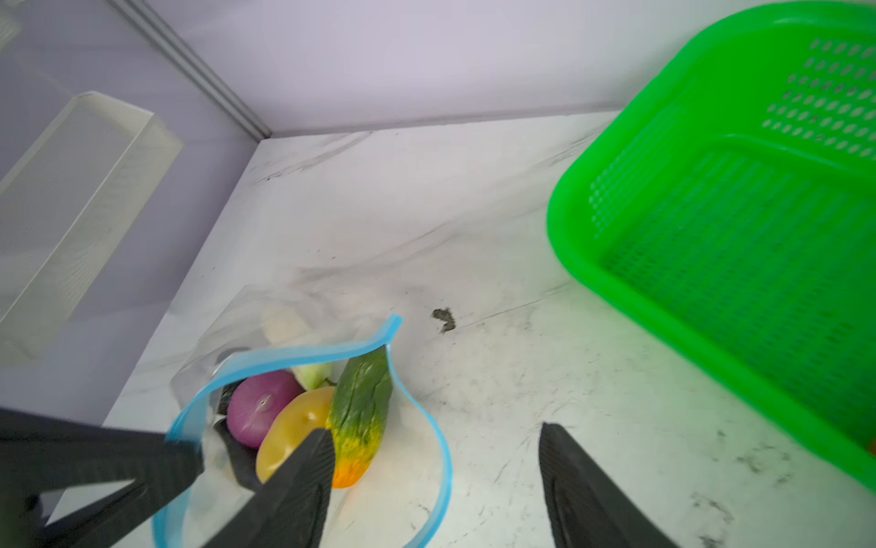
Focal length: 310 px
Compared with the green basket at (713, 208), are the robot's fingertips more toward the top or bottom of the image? The robot's fingertips are closer to the bottom edge than the green basket at (713, 208).
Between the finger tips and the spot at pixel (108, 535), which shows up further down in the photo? In the photo, the spot at pixel (108, 535) appears further down.
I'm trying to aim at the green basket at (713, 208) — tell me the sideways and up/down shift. 26 cm right and 0 cm up should do it.
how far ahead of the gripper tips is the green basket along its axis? Approximately 21 cm.
